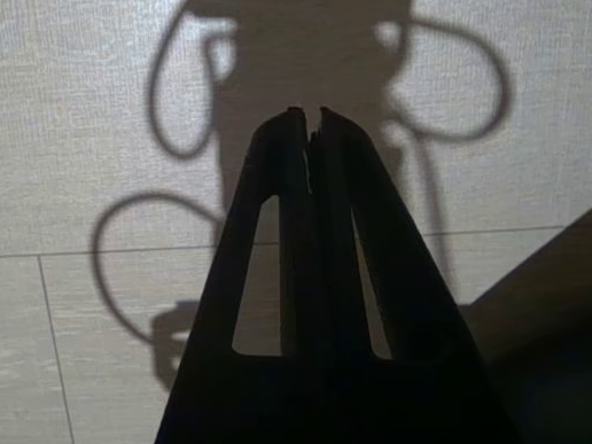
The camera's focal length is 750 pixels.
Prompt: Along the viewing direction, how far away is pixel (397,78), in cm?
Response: roughly 45.5 centimeters

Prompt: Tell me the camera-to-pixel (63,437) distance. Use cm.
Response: roughly 55.6 centimeters

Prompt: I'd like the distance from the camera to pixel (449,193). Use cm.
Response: roughly 48.8 centimeters

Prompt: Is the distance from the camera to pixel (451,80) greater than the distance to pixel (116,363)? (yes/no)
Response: no

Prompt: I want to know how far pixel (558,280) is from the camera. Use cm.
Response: roughly 51.7 centimeters

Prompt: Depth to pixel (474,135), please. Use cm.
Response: roughly 47.3 centimeters

